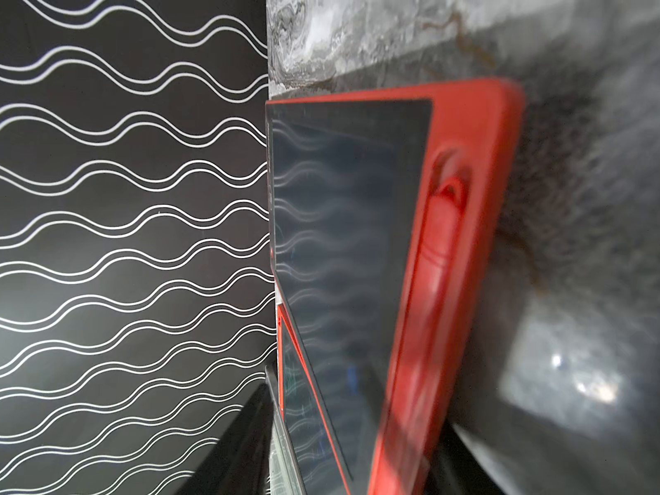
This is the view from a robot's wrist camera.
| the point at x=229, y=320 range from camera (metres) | 0.371 |
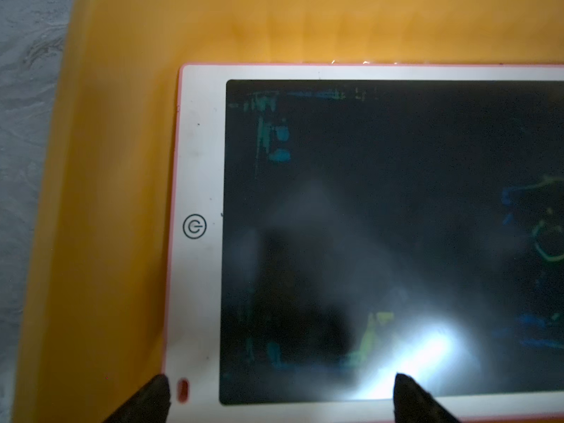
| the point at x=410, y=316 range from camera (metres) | 0.130 |
